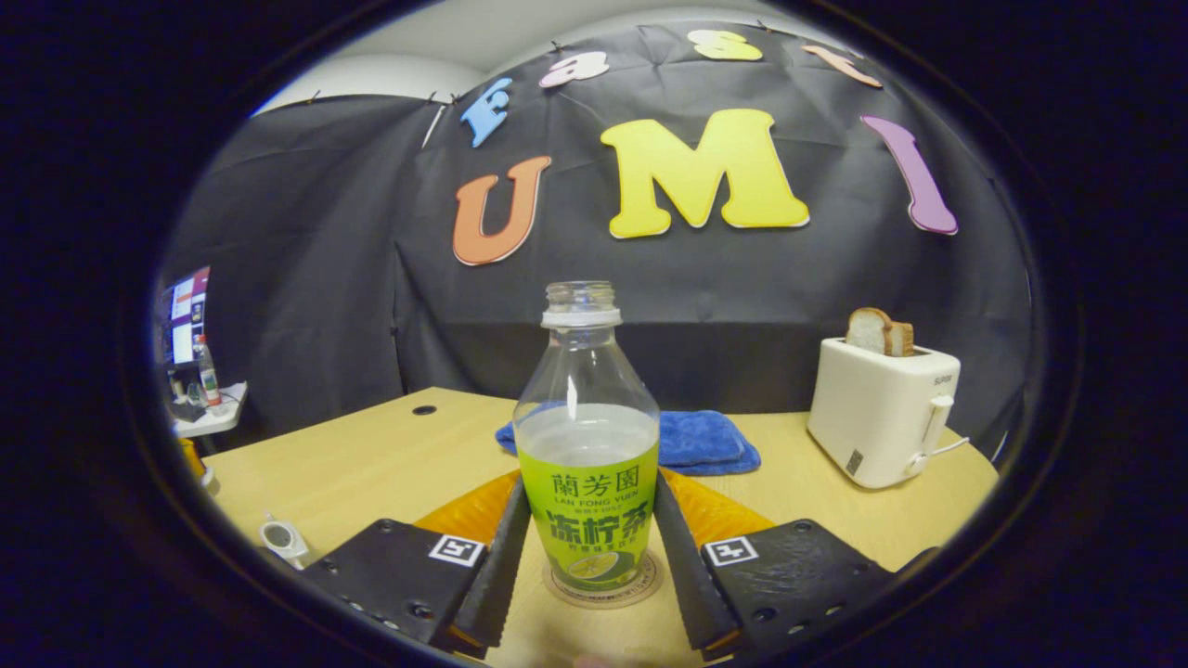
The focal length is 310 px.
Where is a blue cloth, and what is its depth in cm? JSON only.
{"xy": [728, 457], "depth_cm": 31.0}
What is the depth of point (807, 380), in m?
0.45
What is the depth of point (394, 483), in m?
0.29
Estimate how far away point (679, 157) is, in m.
0.45
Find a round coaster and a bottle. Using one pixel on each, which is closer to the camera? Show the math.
Round coaster: pixel (628, 590), depth ≈ 14.0 cm
Bottle: pixel (587, 411), depth ≈ 11.1 cm
Depths: 11.1 < 14.0
Closer: bottle
